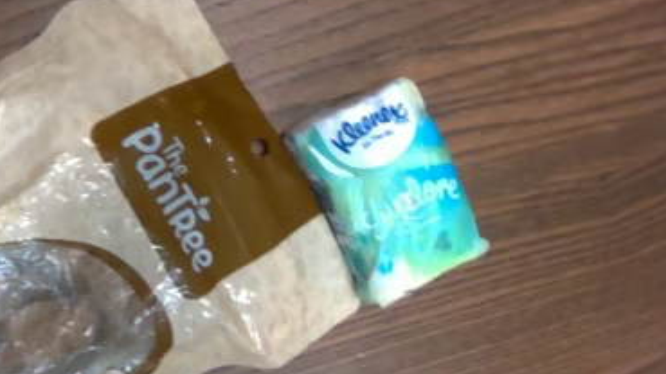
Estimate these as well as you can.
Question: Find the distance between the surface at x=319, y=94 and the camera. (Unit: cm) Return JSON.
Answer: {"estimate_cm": 23.6}

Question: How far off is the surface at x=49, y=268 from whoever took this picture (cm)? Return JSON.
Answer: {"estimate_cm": 18.2}

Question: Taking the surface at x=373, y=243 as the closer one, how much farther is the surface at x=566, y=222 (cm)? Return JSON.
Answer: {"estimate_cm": 5.9}

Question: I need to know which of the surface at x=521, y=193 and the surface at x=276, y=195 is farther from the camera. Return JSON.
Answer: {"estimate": "surface at x=521, y=193"}

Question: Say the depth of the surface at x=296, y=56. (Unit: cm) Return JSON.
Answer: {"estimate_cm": 23.3}

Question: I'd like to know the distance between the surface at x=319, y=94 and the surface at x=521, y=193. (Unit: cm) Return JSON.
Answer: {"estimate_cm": 9.9}

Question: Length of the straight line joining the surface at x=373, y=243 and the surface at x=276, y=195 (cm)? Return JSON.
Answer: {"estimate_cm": 4.0}

